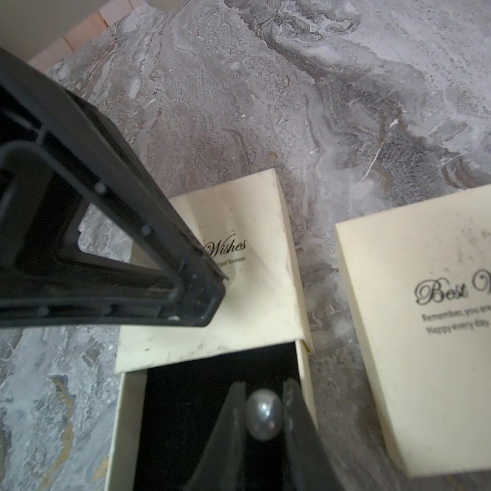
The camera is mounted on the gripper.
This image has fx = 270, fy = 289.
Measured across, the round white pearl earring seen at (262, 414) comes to 0.010 m.
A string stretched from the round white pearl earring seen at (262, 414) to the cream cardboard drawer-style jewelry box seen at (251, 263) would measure 0.054 m.
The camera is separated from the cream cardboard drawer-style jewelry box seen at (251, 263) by 0.117 m.
